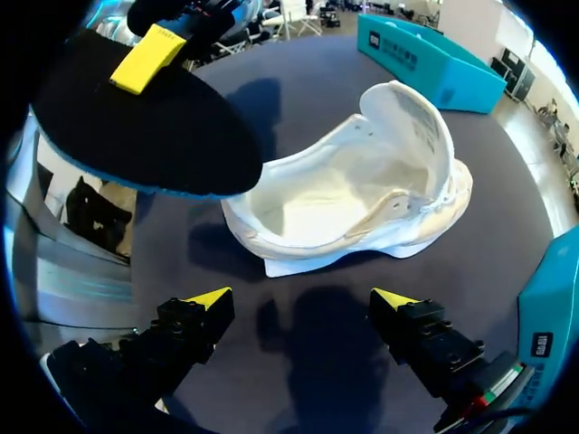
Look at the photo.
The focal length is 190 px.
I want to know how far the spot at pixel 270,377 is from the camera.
Approximately 167 millimetres.
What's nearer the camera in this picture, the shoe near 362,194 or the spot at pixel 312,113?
The shoe near 362,194.
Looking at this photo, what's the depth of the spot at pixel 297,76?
Approximately 350 millimetres.
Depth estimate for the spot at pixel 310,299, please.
Approximately 196 millimetres.
